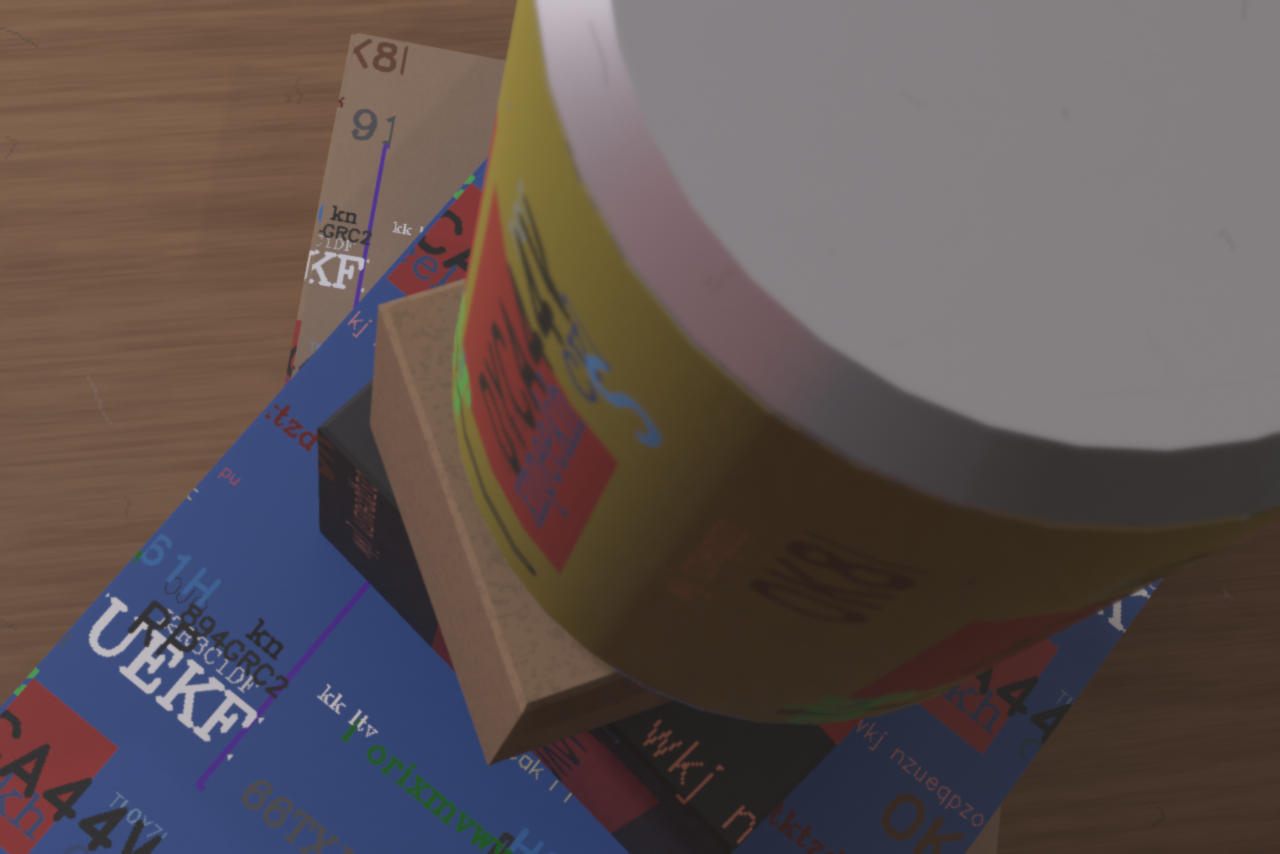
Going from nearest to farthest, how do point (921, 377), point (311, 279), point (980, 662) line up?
point (921, 377) < point (980, 662) < point (311, 279)

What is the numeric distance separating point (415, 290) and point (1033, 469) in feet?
0.82

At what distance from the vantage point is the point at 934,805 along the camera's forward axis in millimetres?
371

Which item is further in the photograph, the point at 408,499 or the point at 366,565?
the point at 366,565

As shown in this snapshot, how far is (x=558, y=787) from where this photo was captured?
0.36 meters

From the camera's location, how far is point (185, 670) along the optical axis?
0.36 meters

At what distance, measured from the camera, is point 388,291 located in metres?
0.38

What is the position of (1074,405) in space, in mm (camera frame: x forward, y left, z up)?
(141, -27, 1)

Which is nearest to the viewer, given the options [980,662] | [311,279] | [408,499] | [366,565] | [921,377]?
[921,377]

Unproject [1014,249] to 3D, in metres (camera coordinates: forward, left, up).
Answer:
(0.143, -0.023, 0.011)

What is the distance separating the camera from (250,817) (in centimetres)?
35.7

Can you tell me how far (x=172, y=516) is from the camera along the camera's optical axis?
0.37m

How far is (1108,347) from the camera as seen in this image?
142mm

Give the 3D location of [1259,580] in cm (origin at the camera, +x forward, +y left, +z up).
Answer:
(44.0, -12.0, -3.0)

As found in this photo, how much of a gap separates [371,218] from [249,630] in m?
0.08

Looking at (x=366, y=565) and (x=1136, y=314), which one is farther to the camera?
(x=366, y=565)

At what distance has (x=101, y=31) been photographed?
436 mm

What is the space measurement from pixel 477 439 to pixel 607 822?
14.4cm

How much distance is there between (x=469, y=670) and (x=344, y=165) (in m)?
0.15

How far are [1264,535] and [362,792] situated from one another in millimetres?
188

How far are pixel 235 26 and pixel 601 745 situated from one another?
0.19 m

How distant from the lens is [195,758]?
1.174 ft

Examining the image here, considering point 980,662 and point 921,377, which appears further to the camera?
point 980,662
